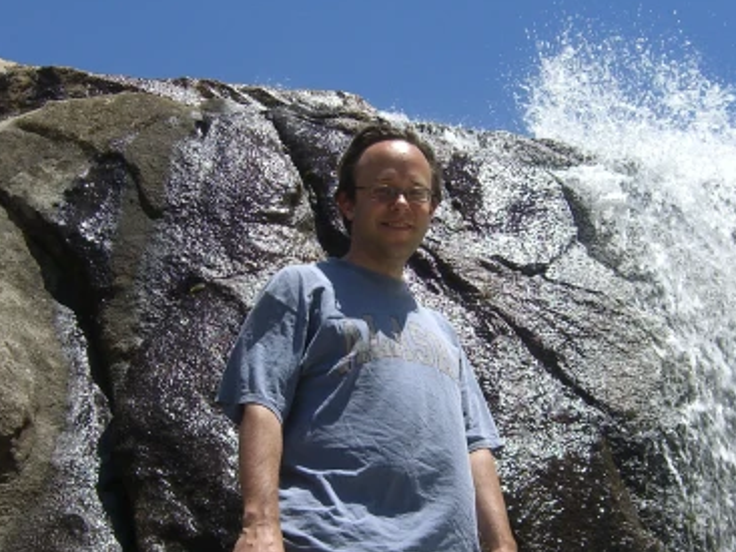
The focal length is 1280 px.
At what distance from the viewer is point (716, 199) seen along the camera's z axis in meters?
6.95

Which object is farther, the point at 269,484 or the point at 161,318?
the point at 161,318

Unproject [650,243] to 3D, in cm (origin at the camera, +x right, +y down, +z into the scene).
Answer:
(139, -16, 626)

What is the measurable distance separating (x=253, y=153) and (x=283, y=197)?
294 mm

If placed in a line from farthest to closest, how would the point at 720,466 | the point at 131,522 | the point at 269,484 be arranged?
the point at 720,466 → the point at 131,522 → the point at 269,484

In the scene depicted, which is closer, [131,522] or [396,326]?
[396,326]

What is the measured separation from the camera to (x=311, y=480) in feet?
9.41

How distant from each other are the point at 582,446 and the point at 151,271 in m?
1.81

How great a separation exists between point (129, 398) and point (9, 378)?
0.42 m

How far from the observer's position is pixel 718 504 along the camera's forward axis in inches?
192

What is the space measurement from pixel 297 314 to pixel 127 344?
1.88m

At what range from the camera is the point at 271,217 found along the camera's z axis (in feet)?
18.0

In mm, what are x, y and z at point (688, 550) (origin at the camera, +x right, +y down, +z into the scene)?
(1157, 991, 4582)

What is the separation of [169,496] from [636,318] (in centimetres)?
234

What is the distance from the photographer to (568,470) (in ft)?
15.2

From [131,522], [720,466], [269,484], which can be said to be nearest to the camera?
[269,484]

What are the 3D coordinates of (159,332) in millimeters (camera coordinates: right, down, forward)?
(-780, 210, 4807)

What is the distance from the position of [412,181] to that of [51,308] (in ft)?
7.09

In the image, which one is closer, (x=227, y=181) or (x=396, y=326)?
(x=396, y=326)

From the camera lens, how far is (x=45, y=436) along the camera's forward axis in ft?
14.6

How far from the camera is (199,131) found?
579cm

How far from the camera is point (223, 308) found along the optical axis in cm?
489

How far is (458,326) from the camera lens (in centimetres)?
523
